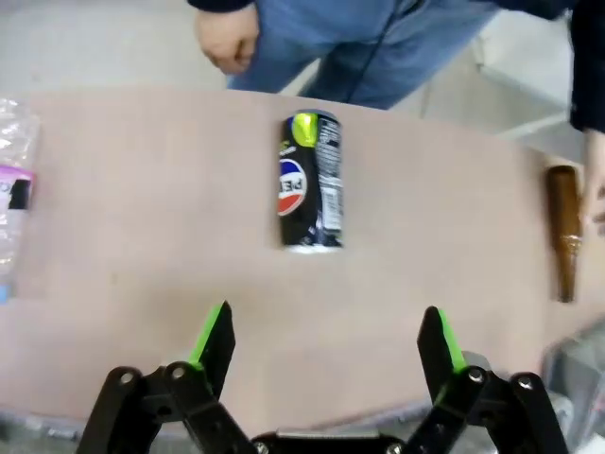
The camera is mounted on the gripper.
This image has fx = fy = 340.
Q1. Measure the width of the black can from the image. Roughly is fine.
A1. 5 centimeters.

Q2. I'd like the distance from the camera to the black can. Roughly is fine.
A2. 26 centimeters.

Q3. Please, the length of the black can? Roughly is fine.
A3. 11 centimeters.

